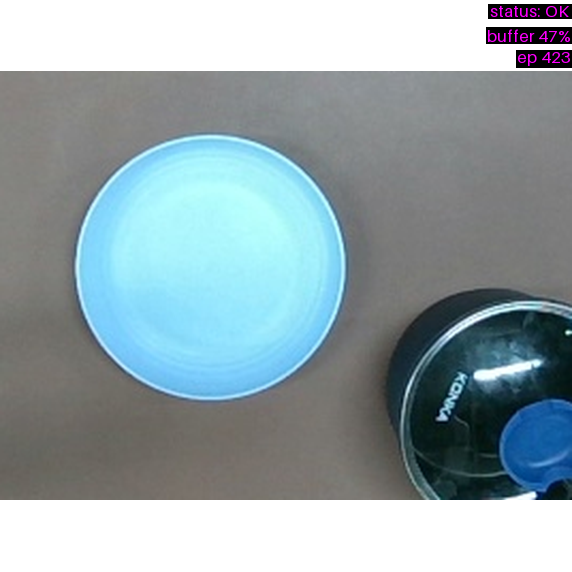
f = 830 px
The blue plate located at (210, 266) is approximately 8 inches in width.
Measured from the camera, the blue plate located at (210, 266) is 25 inches away.
